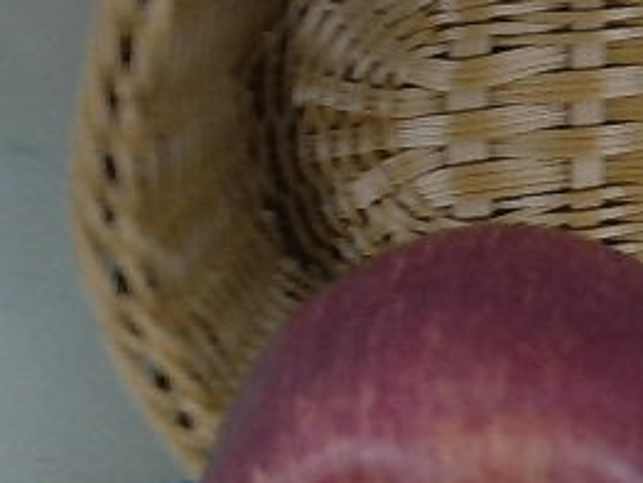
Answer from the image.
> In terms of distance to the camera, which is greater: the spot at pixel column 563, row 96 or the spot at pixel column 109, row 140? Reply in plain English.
Probably the spot at pixel column 563, row 96.
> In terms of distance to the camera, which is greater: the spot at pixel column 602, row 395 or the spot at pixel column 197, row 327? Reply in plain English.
Probably the spot at pixel column 197, row 327.
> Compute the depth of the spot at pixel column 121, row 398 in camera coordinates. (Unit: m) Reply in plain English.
The depth is 0.347 m.
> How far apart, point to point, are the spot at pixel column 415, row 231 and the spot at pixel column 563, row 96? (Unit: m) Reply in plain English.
About 0.056 m apart.
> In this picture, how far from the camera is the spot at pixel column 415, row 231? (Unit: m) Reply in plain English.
I'd say 0.321 m.
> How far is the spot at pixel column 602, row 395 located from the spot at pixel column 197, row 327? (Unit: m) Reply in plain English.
Estimated: 0.174 m.
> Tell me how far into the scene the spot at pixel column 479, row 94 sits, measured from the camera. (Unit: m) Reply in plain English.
It's about 0.310 m away.
